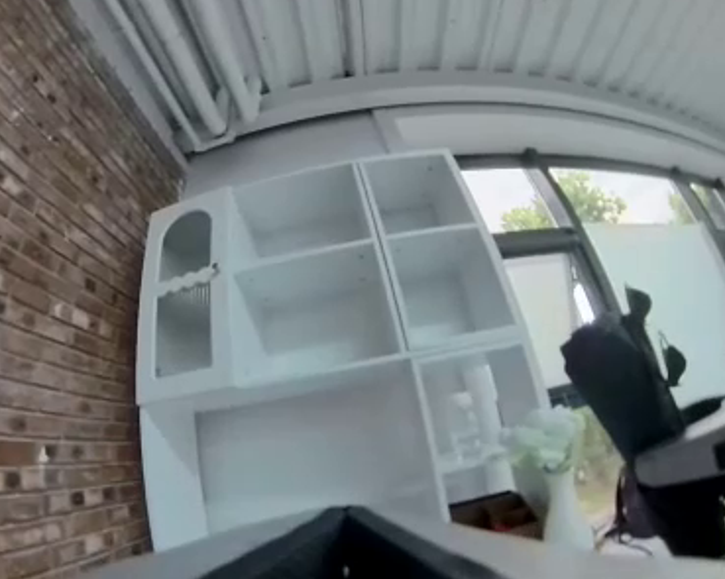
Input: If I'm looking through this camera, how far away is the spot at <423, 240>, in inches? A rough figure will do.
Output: around 31 inches
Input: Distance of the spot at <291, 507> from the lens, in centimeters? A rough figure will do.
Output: around 71 centimeters
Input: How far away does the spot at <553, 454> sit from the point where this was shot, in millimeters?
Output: around 405 millimeters
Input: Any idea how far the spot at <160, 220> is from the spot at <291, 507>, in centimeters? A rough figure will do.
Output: around 100 centimeters
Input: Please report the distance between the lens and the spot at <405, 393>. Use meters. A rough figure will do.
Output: around 0.86 meters
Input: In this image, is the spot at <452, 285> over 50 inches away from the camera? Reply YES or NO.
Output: NO
